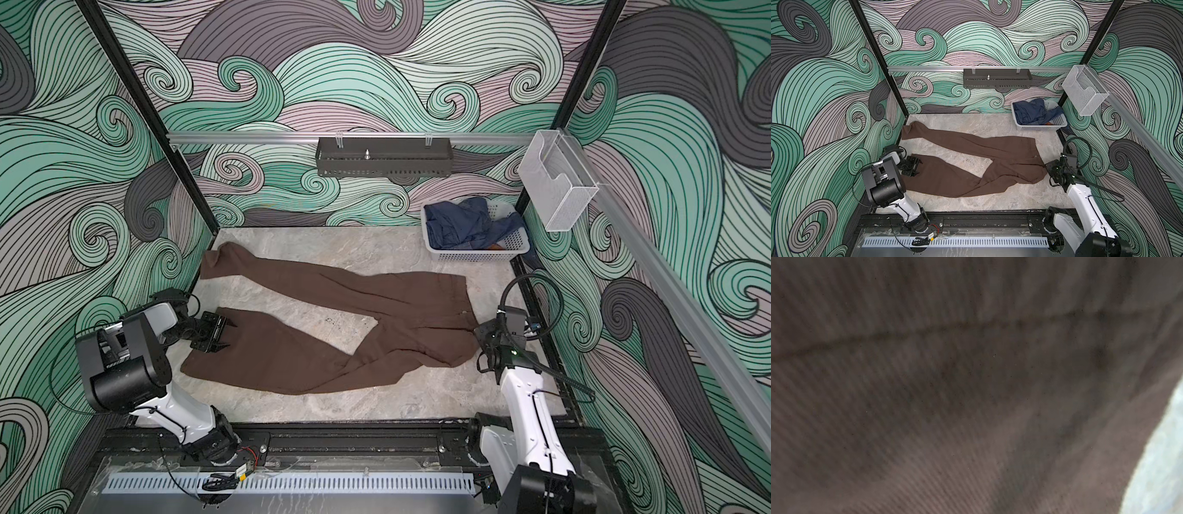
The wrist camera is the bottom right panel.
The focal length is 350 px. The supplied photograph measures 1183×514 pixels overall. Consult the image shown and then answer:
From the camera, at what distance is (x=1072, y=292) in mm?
74

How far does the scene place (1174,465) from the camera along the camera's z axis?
0.15m

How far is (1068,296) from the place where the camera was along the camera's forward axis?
0.242 feet

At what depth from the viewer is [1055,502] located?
0.11m
